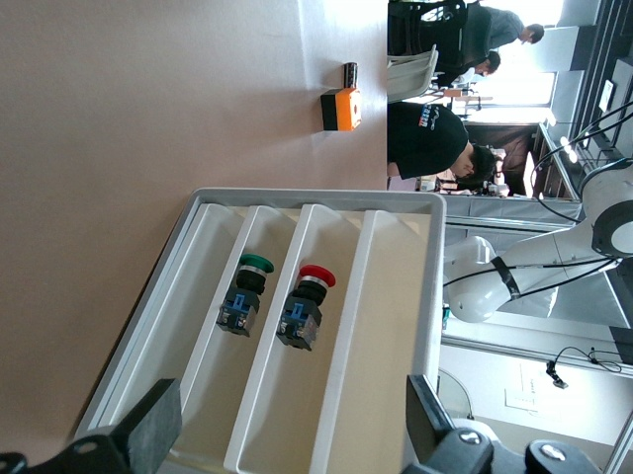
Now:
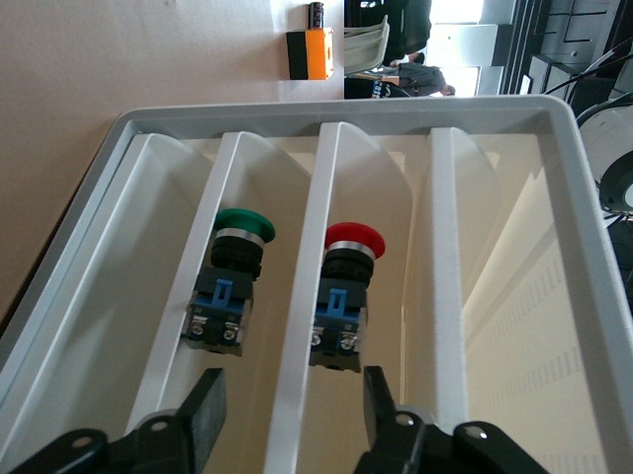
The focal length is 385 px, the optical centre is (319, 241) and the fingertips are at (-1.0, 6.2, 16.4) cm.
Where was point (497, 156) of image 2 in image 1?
[416, 224]
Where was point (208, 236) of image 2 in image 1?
[234, 269]
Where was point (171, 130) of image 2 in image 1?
[221, 201]
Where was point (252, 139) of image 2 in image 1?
[266, 209]
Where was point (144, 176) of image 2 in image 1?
[206, 227]
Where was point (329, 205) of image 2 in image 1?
[300, 255]
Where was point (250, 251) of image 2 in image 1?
[257, 279]
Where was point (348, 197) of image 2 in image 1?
[328, 243]
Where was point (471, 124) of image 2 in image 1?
[392, 208]
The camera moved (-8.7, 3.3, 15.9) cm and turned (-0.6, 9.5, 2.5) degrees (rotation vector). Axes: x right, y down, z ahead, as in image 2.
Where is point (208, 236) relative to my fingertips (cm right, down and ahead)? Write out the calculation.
In image 1: (234, 269)
Lens distortion: small
Corrected for the turn = (234, 269) rotated by (0.6, -9.5, -2.5) degrees = (165, 272)
Parallax in x = 165 - 208 = -43 px
Pixels from centre = 165 - 319 = -154 px
Depth = (focal length * move right - pixels from centre * move ahead) / parallax = (385 * (-8.7) - (-154) * 15.9) / (-43) = (-3349.5 - (-2448.6)) / (-43) = -900.9 / (-43) = 21.0 cm
Right of the camera = (x - centre x) * depth / focal length = (208 - 319) * 21.0 / 385 = -6.1 cm
Down from the camera = (y - centre y) * depth / focal length = (236 - 241) * 21.0 / 385 = -0.3 cm
Offset = (right, down, depth) - fingertips = (-6.1, -0.3, 21.0) - (-1.0, 6.2, 16.4) = (-5.1, -6.5, 4.6) cm
Between the fingers? no
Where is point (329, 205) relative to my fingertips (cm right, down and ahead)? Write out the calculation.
In image 1: (300, 255)
Lens distortion: small
Corrected for the turn = (300, 255) rotated by (0.6, -9.5, -2.5) degrees = (235, 253)
Parallax in x = 235 - 329 = -94 px
Pixels from centre = 235 - 319 = -84 px
Depth = (focal length * move right - pixels from centre * move ahead) / parallax = (385 * (-8.7) - (-84) * 15.9) / (-94) = (-3349.5 - (-1335.6)) / (-94) = -2013.9 / (-94) = 21.4 cm
Right of the camera = (x - centre x) * depth / focal length = (329 - 319) * 21.4 / 385 = 0.6 cm
Down from the camera = (y - centre y) * depth / focal length = (205 - 241) * 21.4 / 385 = -2.0 cm
Offset = (right, down, depth) - fingertips = (0.6, -2.0, 21.4) - (-1.0, 6.2, 16.4) = (1.6, -8.2, 5.0) cm
Between the fingers? no
